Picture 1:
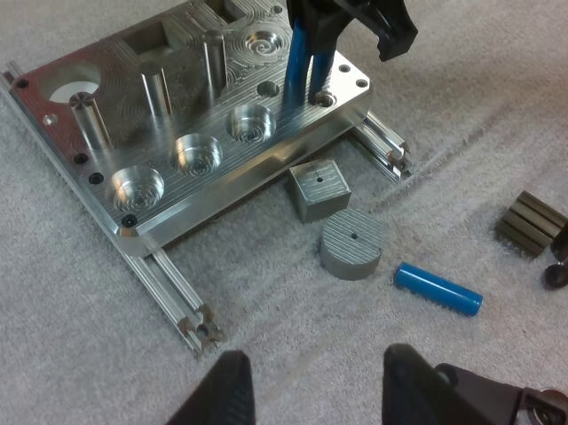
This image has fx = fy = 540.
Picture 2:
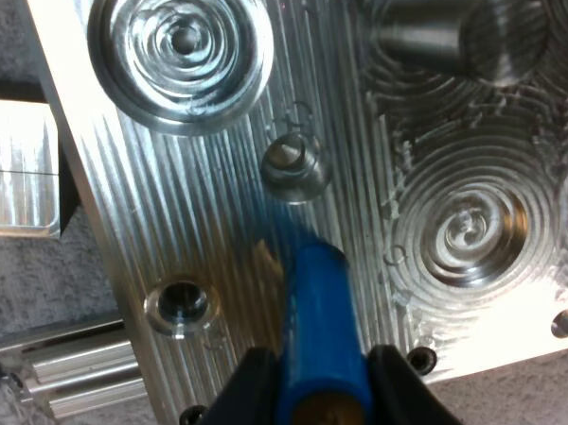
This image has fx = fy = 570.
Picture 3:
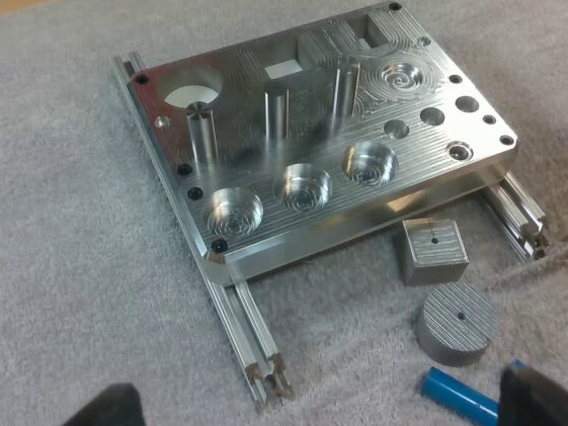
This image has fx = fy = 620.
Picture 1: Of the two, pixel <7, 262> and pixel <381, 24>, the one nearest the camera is pixel <381, 24>.
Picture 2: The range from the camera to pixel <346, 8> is 0.129 m.
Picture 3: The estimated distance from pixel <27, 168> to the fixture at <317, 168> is 0.227 m.
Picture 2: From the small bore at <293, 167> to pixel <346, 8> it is 0.039 m.
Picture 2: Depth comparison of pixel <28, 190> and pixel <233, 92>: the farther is pixel <28, 190>.
